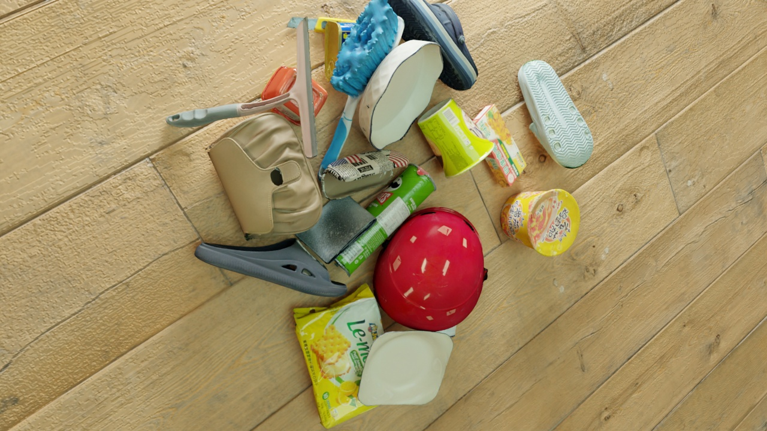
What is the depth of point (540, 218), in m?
1.096
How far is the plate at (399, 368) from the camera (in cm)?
100.1
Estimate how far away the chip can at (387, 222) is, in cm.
101.3
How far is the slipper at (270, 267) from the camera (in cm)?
92.4
